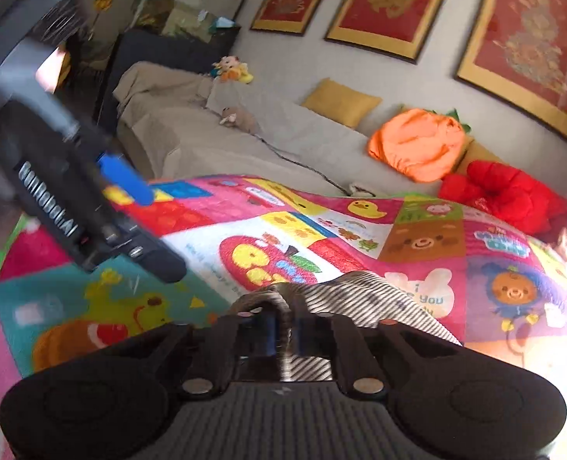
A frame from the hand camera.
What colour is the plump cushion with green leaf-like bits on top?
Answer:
The cushion is orange.
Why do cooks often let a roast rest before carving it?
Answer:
Resting helps the meat hold on to its juices when it is cut.
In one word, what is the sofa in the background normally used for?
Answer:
Sitting
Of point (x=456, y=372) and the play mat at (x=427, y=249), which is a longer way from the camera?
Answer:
the play mat at (x=427, y=249)
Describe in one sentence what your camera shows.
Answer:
Black gripper parts are close to the camera, with a striped cloth and a colourful cartoon-printed mat beyond them, and a sofa with cushions below framed pictures in the background.
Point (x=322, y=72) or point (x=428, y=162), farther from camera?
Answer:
point (x=322, y=72)
